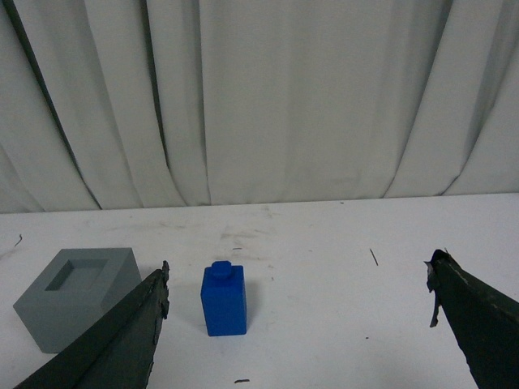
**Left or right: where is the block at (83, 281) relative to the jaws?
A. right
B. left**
B

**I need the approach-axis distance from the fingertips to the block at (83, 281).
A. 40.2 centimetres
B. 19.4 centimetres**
B

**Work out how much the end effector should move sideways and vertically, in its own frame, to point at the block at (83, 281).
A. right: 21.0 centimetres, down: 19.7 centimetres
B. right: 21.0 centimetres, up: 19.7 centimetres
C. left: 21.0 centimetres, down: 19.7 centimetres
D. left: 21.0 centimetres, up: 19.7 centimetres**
C

